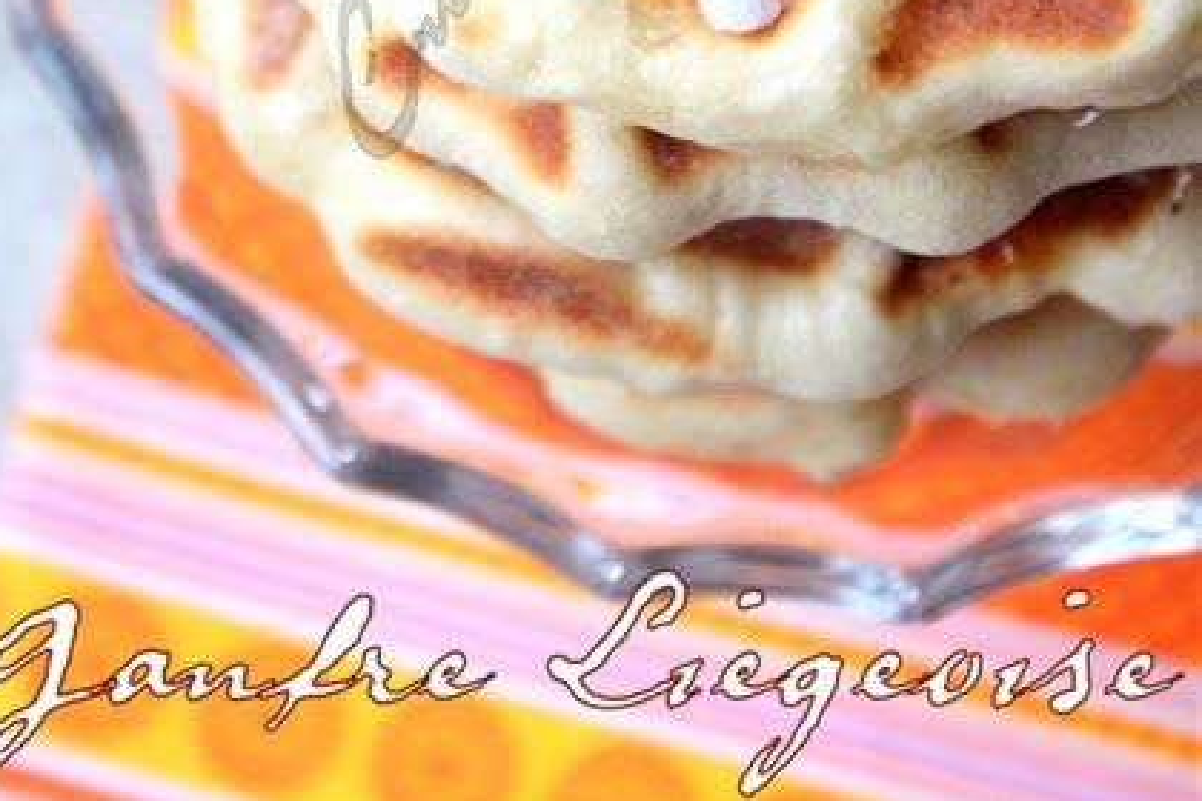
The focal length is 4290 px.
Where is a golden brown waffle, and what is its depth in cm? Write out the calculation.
Position in the image: (862, 433)
Edges: (559, 410), (1154, 347)
Size in the image = sqrt((1154 - 559)^2 + (410 - 347)^2) = 598 px
Physical size ≈ 6.0 cm
Depth = focal length * physical size / size in the image = 4290 * 6.0 / 598 = 43.0 cm
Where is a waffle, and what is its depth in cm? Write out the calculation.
Position in the image: (682, 293)
Edges: (227, 130), (1197, 310)
Size in the image = sqrt((1197 - 227)^2 + (310 - 130)^2) = 987 px
Physical size ≈ 9.5 cm
Depth = focal length * physical size / size in the image = 4290 * 9.5 / 987 = 41.3 cm
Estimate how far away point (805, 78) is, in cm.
36.1
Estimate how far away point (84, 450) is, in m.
0.502
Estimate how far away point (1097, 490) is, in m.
0.442
